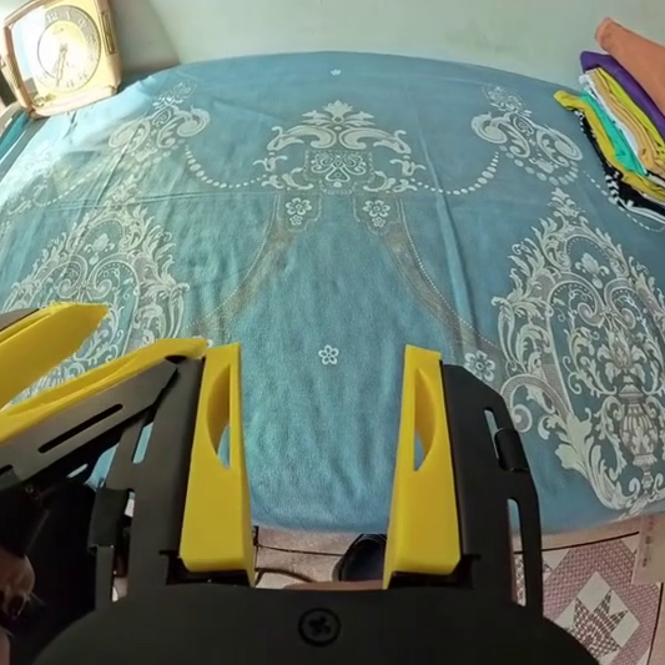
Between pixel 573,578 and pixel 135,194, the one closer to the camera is pixel 135,194.
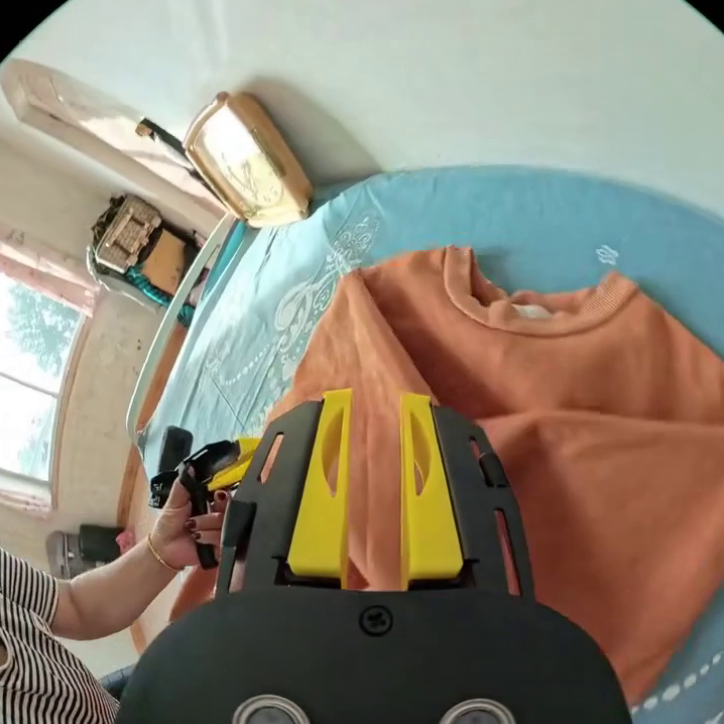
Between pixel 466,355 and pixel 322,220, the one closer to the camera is pixel 466,355.
